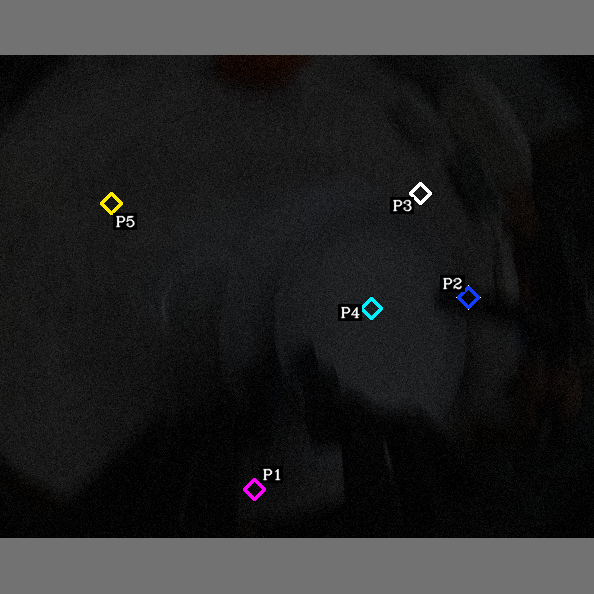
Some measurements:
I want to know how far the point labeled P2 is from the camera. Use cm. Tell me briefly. The camera is 15.1 cm from the point labeled P2.
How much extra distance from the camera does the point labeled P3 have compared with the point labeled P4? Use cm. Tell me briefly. Approximately 7.9 cm.
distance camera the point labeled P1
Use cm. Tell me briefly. 13.0 cm, roughly.
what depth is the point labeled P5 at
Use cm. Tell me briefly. Roughly 11.6 cm.
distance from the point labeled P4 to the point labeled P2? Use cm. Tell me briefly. It comes to 9.3 cm.
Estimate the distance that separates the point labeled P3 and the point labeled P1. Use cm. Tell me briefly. Best guess: 35.8 cm.
